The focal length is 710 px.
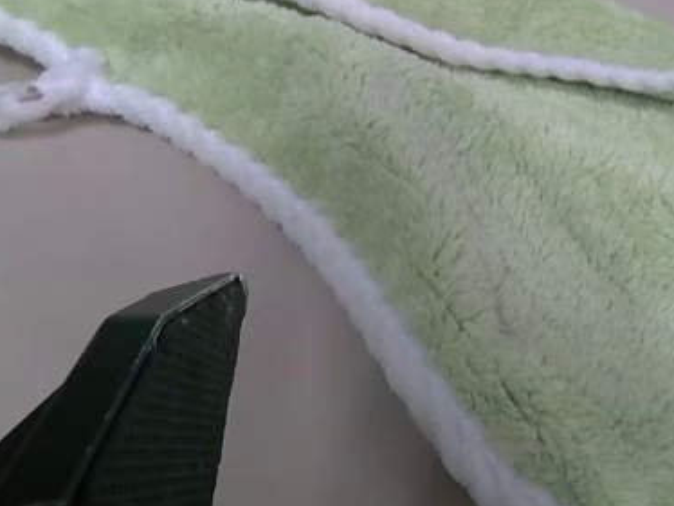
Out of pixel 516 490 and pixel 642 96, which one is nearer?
pixel 516 490

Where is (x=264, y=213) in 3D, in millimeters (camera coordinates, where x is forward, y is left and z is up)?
(177, 17, 10)

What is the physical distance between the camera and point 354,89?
0.634 feet

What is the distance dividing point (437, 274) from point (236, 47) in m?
0.093

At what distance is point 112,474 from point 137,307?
24 mm

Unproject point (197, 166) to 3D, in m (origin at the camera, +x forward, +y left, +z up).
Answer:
(0.187, 0.035, 0.022)

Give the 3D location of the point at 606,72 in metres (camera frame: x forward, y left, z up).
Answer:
(0.211, -0.083, 0.056)

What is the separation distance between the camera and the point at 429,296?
0.156 meters

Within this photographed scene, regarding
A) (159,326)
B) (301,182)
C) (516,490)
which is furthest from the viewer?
(301,182)

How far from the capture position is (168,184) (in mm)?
182

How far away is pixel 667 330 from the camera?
0.500 feet

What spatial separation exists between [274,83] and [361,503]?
0.115 metres

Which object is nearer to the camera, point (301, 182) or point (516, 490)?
point (516, 490)

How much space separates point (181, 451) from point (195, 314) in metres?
0.016

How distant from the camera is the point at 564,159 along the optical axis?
178mm

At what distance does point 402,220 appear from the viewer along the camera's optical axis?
0.169m

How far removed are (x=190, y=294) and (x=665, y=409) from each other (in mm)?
103

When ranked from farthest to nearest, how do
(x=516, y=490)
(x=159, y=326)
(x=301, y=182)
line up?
(x=301, y=182) > (x=516, y=490) > (x=159, y=326)

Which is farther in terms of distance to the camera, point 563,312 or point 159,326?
point 563,312

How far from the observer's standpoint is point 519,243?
0.542ft

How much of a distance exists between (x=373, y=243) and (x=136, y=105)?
7.7cm

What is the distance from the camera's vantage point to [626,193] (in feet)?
0.573

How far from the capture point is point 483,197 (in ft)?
0.564
